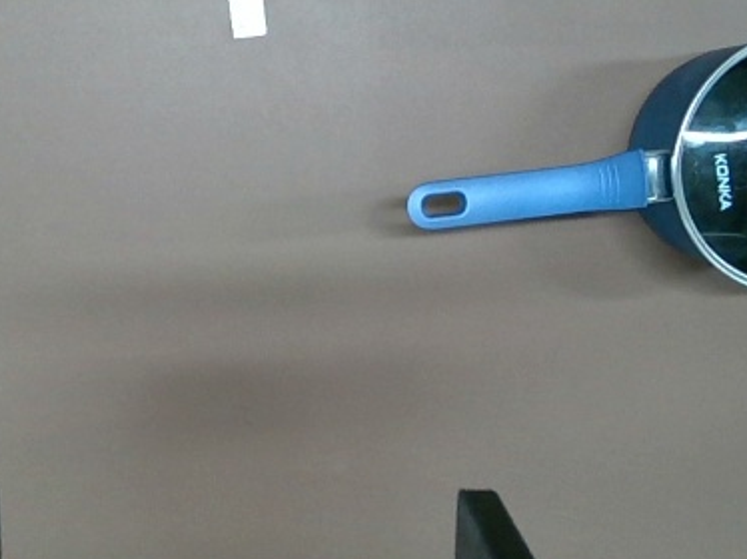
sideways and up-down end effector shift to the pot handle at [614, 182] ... 22.3 centimetres right / 5.2 centimetres up
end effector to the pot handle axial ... 33.3 centimetres
